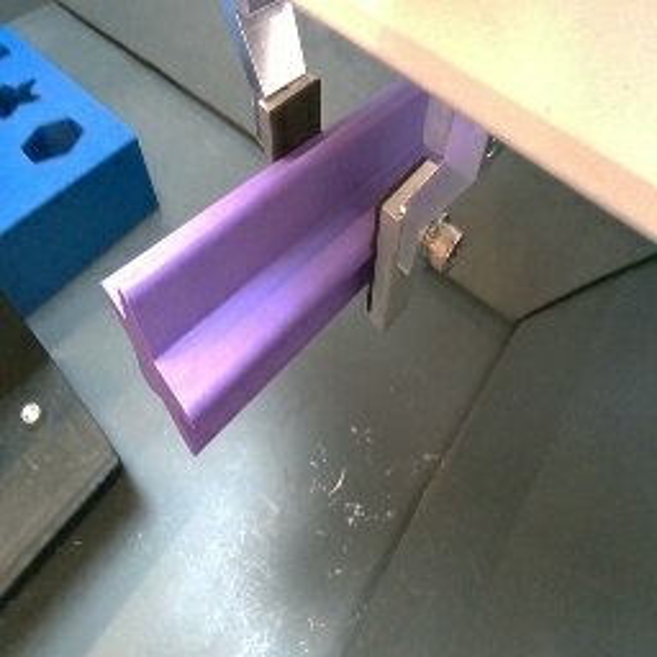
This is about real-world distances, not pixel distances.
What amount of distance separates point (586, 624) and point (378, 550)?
0.095 meters

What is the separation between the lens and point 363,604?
0.191m

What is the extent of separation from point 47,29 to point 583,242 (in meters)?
0.598

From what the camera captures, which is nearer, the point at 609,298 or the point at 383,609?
the point at 383,609

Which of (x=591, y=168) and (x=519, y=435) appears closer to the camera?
(x=591, y=168)

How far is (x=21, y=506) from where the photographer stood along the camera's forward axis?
0.210 meters

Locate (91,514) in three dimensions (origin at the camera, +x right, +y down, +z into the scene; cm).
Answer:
(-12.4, 7.5, 21.4)

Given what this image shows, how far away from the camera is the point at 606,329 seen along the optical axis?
0.202m

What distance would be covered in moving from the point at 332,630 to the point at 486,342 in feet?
0.520

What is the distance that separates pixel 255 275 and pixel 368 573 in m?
0.141

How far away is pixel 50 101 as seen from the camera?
1.029 feet

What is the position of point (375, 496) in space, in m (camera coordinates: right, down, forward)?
(0.029, 0.068, 0.214)

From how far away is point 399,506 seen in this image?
21.1cm

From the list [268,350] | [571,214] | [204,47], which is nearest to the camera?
[268,350]

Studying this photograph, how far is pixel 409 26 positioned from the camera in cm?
7.0

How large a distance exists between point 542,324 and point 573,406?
6.3 cm

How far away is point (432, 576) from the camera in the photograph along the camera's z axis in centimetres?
16.9

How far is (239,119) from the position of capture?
14.35 inches

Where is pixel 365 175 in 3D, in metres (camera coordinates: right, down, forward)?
(0.014, -0.037, 0.129)

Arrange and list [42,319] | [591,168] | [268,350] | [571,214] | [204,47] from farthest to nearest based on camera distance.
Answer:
[204,47]
[42,319]
[571,214]
[268,350]
[591,168]

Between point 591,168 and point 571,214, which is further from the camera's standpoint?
point 571,214

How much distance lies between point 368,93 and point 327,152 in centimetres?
20.2

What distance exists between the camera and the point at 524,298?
248 mm
